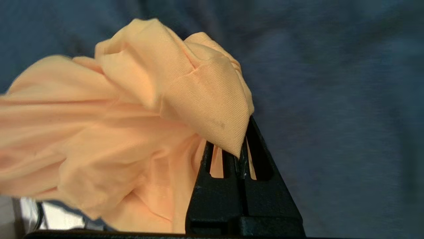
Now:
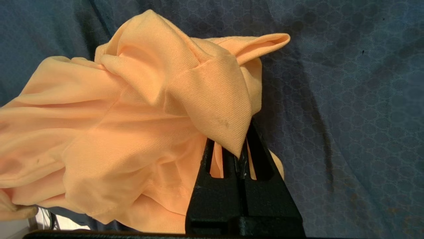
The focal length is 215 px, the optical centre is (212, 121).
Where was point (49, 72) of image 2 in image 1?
[94, 67]
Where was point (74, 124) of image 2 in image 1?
[118, 124]
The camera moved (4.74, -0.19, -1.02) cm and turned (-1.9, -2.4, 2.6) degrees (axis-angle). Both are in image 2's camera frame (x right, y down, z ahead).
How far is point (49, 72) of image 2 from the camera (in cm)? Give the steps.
In image 1: (94, 67)
Lens distortion: small
Without the rotation = (94, 67) rotated by (1.9, 2.4, -2.6) degrees = (102, 66)
Parallax in x = 102 - 49 = 53 px
Pixels from centre = 102 - 212 = -110 px
Depth = (focal length * move right - pixels from centre * move ahead) / parallax = (215 * 4.74 - (-110) * (-1.02)) / 53 = (1019.1 - 112.2) / 53 = 906.9 / 53 = 17.1 cm
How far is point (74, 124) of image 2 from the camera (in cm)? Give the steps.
In image 1: (118, 124)
Lens distortion: small
Without the rotation = (118, 124) rotated by (1.9, 2.4, -2.6) degrees = (129, 121)
Parallax in x = 129 - 74 = 55 px
Pixels from centre = 129 - 212 = -83 px
Depth = (focal length * move right - pixels from centre * move ahead) / parallax = (215 * 4.74 - (-83) * (-1.02)) / 55 = (1019.1 - 84.66) / 55 = 934.44 / 55 = 17.0 cm
